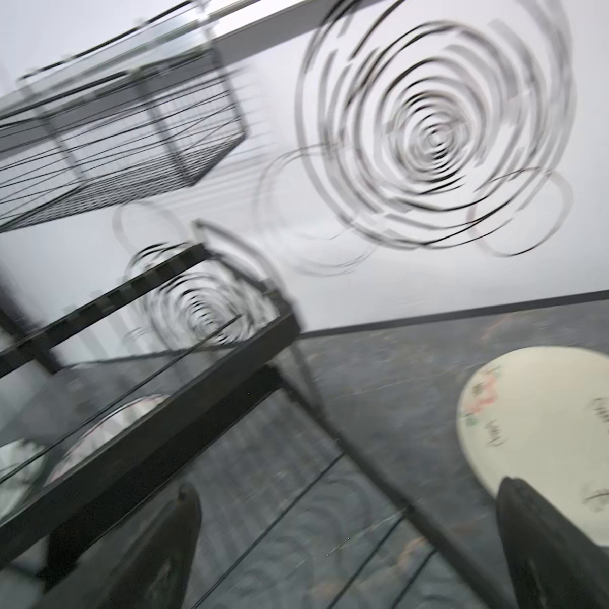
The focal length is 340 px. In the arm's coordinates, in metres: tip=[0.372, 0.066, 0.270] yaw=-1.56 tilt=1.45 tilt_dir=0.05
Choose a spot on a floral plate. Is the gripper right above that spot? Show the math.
Floral plate: at (571, 432)
Spot straight below the gripper: below the picture
Offset right in the picture ≈ 0.160 m
Offset up in the picture ≈ 0.160 m
Picture right, in the arm's axes = (cos(yaw), sin(yaw)) = (cos(-1.56), sin(-1.56)) = (0.011, -1.000)
Picture up, in the arm's axes = (-sin(yaw), cos(yaw)) = (1.000, 0.011)
Move = offset right × picture right + offset up × picture up = 0.160 × (0.011, -1.000) + 0.160 × (1.000, 0.011) = (0.162, -0.158) m
Target = tip + move = (0.372, 0.066) + (0.162, -0.158) = (0.534, -0.092) m
Distance to move = √(0.162² + (-0.158)²) = 0.226 m
Lined up (within 0.02 m)? 0.226 ≥ 0.02, so no
